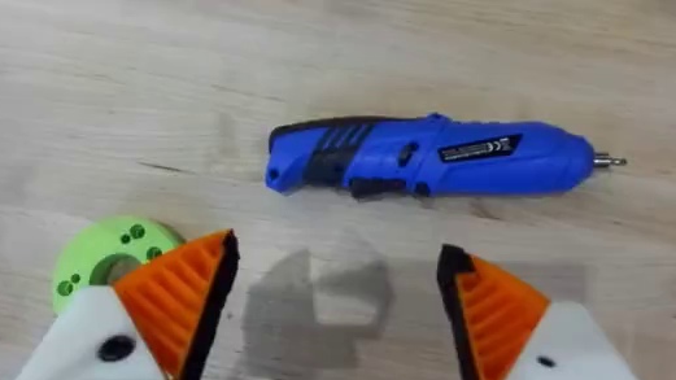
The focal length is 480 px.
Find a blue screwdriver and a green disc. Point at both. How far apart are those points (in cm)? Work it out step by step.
Blue screwdriver: pixel (428, 154), depth ~ 28.5 cm
Green disc: pixel (103, 253), depth ~ 30.6 cm
Gap in the image plane ~ 21.4 cm
Depth gap = 30.6 - 28.5 = 2.1 cm
Total distance = sqrt(gap in the image plane**2 + depth gap**2) = sqrt(21.4**2 + 2.1**2) = 21.5 cm
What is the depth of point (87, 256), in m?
0.31
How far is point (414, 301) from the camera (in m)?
0.31
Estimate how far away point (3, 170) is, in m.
0.34
